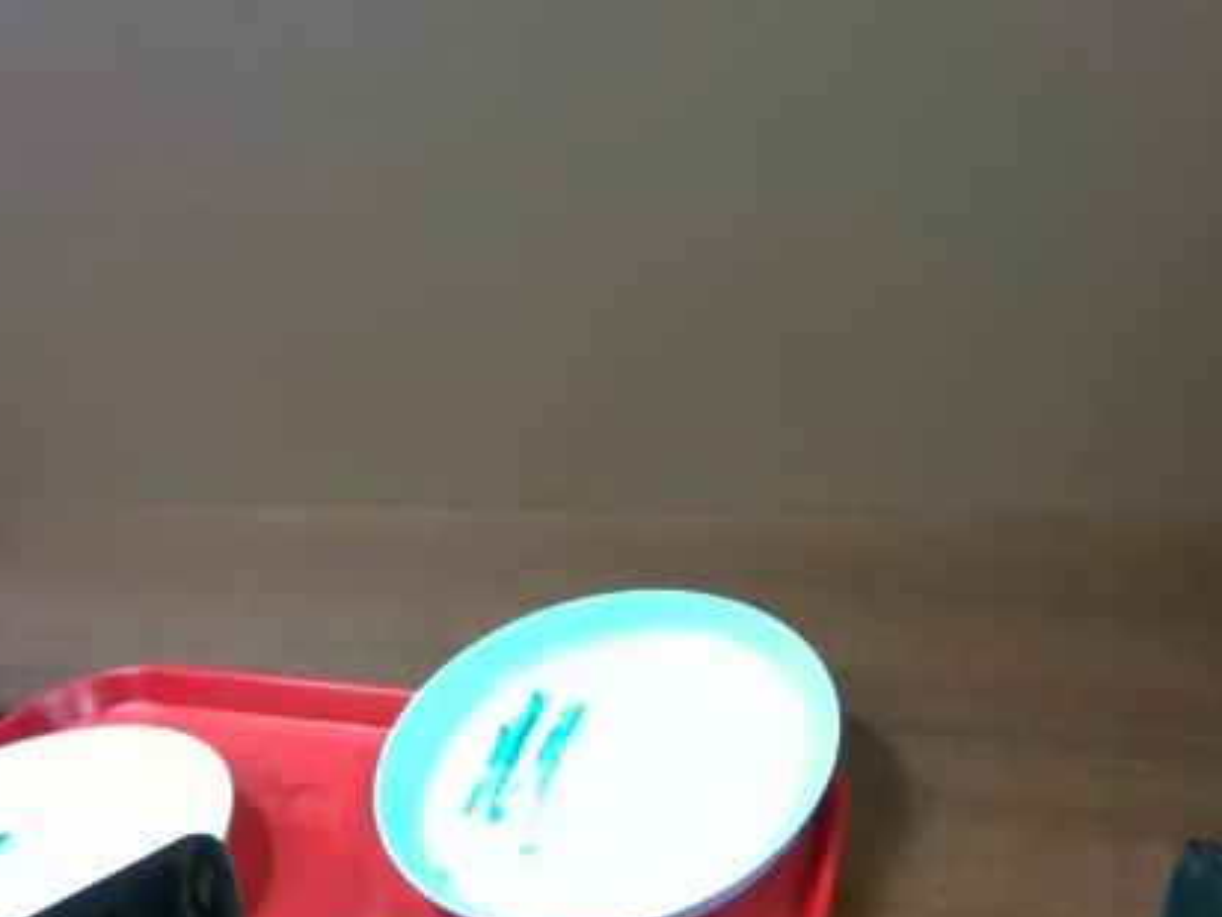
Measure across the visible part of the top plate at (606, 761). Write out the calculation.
Physical size ~ 17.9 cm
Edge pixels: (387, 842), (834, 692)
Size in pixels = sqrt((834 - 387)**2 + (842 - 692)**2) = 471 px
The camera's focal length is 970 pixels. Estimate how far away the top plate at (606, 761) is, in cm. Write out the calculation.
Depth = focal length * physical size / size in pixels = 970 * 17.9 / 471 = 36.9 cm
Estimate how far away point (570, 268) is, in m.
0.607
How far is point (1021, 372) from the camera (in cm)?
57.0
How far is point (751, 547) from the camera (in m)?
0.601
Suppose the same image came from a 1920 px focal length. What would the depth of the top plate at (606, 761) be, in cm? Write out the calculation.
Depth = focal length * physical size / size in pixels = 1920 * 17.9 / 471 = 73.0 cm
